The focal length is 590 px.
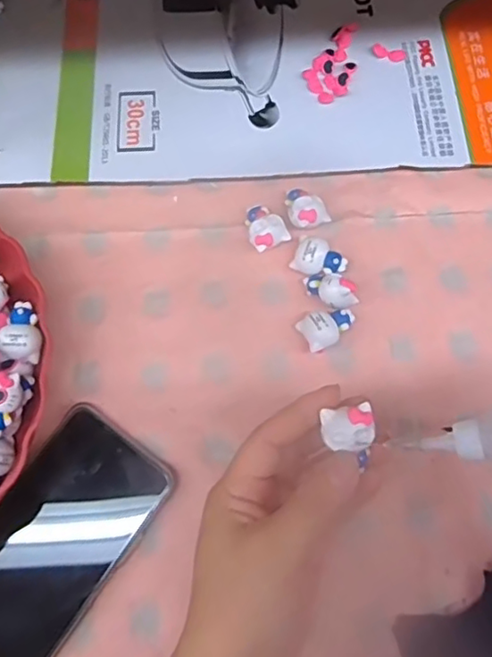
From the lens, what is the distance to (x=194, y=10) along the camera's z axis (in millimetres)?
432

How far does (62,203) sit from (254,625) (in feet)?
0.929

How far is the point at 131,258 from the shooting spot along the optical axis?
0.401 meters

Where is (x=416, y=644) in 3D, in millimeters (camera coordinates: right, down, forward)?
(90, 165, 346)

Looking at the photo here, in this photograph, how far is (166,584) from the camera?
35.6 cm

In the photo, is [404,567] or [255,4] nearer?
[404,567]

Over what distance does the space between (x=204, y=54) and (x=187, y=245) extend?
0.495 feet

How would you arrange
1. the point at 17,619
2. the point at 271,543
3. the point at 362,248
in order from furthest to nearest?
the point at 362,248 > the point at 17,619 > the point at 271,543

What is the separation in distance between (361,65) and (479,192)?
126mm

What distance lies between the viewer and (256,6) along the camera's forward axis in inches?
17.09

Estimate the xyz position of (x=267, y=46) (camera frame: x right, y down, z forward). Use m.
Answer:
(0.016, -0.215, 0.425)

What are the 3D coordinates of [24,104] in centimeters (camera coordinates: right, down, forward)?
(-16.2, -16.4, 40.7)

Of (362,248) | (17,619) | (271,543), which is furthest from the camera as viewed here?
(362,248)

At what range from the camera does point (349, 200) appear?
406mm

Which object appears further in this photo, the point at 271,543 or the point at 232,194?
the point at 232,194

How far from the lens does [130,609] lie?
35.3 centimetres

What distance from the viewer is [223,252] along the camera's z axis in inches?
15.72

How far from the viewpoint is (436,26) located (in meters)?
0.428

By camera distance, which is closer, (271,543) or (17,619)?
(271,543)

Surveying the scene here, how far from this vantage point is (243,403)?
379mm

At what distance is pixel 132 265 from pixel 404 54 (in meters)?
0.255

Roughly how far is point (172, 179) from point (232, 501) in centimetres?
21.5
